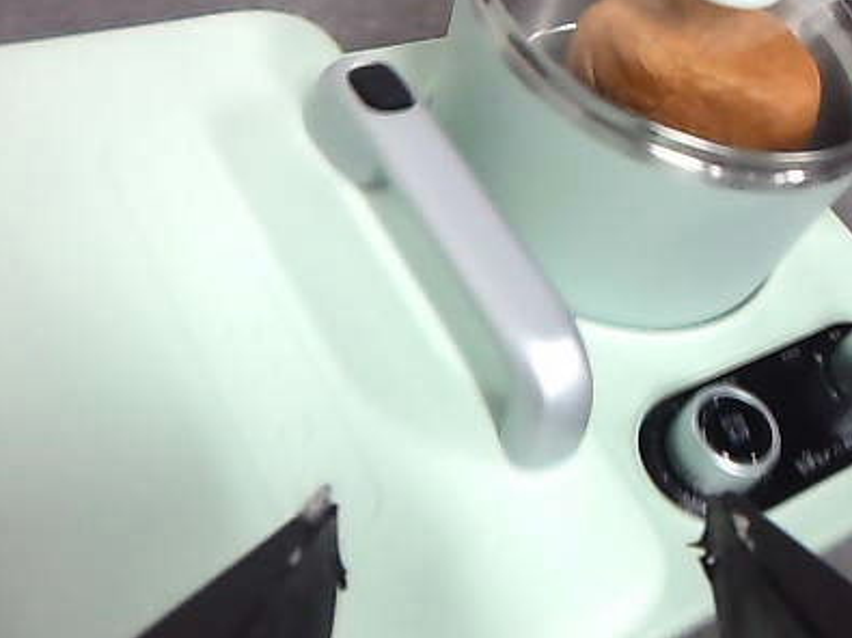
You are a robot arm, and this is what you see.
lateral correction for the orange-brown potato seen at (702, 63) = Right.
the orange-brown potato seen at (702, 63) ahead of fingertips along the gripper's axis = 0.23 metres.
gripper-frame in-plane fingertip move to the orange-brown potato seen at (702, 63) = Right: 0.06 metres, then up: 0.03 metres.
